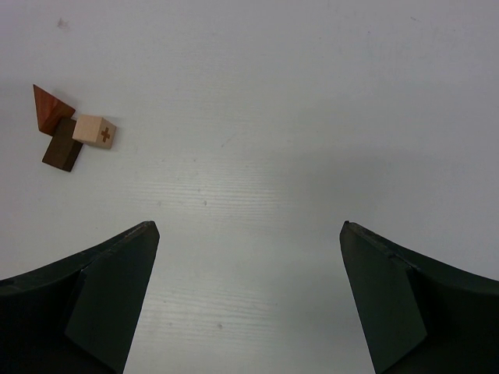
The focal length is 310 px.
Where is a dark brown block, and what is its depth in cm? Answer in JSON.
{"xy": [63, 149], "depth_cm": 35.0}
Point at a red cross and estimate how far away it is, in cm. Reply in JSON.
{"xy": [104, 134], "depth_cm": 34.6}
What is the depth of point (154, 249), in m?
0.147
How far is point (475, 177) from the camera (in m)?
0.320
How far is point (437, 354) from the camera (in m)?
0.072
